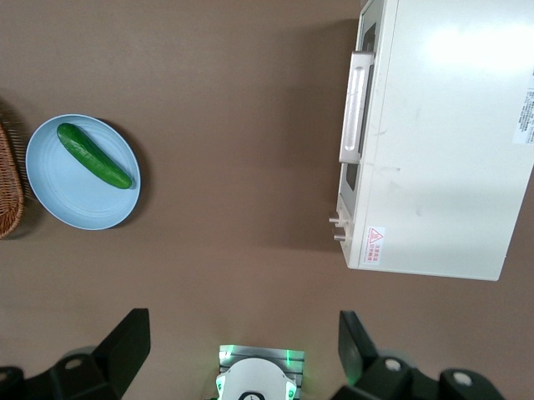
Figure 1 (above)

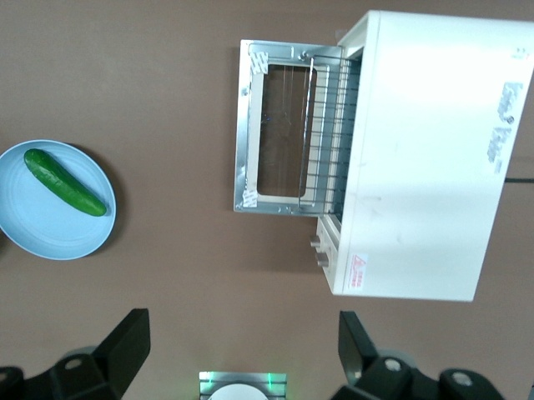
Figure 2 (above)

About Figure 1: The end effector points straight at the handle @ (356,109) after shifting 11.4 cm to the right and 13.3 cm up.
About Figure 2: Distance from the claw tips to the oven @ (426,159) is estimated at 33.4 cm.
